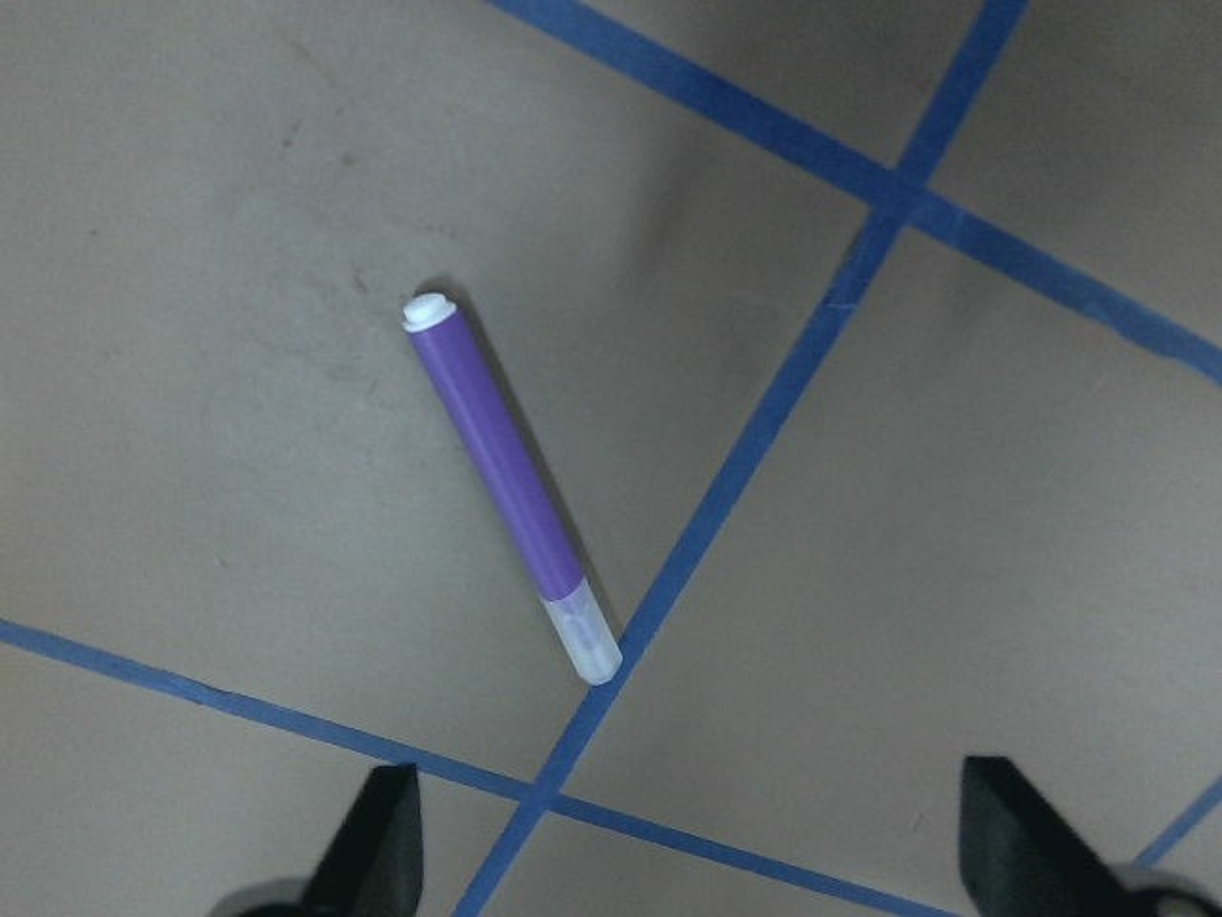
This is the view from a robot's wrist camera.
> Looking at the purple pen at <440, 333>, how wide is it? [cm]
My estimate is 1.4 cm.
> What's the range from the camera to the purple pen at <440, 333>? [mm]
Roughly 232 mm from the viewpoint.
